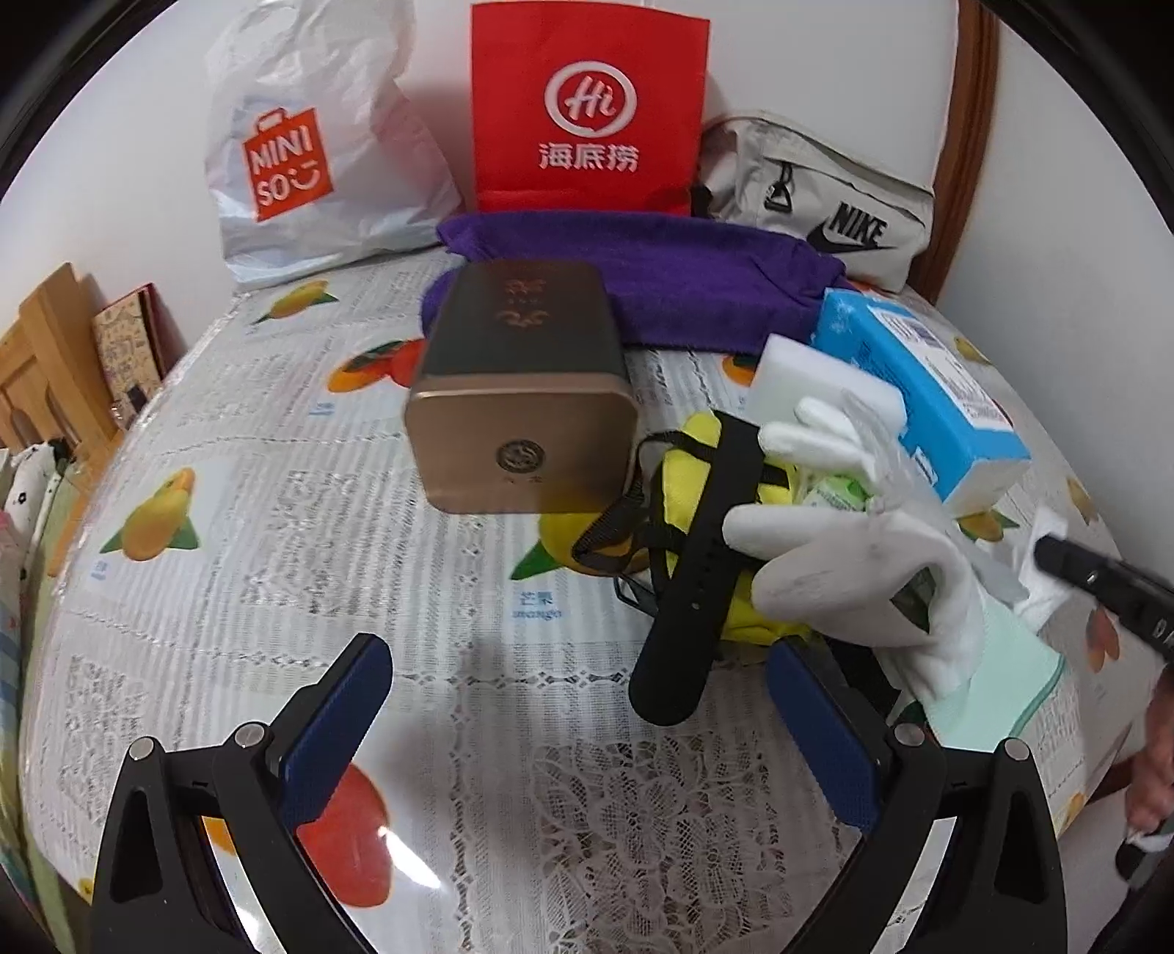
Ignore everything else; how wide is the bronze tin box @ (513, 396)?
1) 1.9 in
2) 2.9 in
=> 2) 2.9 in
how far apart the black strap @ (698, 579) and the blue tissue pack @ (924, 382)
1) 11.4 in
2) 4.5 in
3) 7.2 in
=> 3) 7.2 in
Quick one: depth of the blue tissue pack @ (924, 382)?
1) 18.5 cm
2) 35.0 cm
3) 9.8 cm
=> 1) 18.5 cm
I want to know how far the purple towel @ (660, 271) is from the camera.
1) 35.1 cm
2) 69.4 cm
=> 1) 35.1 cm
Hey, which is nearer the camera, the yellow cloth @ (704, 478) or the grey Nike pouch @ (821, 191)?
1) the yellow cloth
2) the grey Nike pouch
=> 1) the yellow cloth
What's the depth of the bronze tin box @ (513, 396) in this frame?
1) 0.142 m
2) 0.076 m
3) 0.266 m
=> 1) 0.142 m
